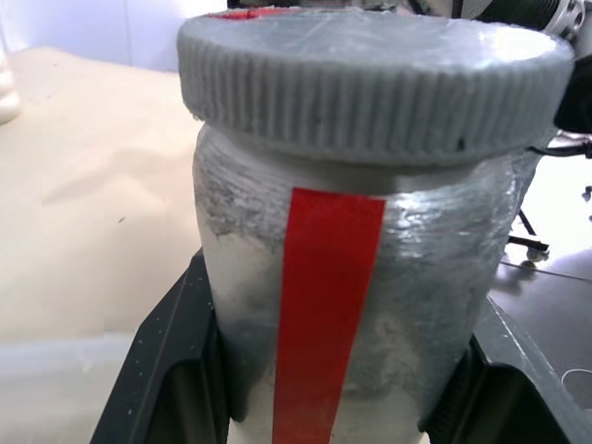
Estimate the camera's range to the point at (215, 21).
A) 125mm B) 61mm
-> B
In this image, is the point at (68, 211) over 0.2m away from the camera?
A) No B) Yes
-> B
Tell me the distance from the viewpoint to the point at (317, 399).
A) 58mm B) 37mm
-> A
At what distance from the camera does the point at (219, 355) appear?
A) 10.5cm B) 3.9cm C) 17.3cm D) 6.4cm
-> D
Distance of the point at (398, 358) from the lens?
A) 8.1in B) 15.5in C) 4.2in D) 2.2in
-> D
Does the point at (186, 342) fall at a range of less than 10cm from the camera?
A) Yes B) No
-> A
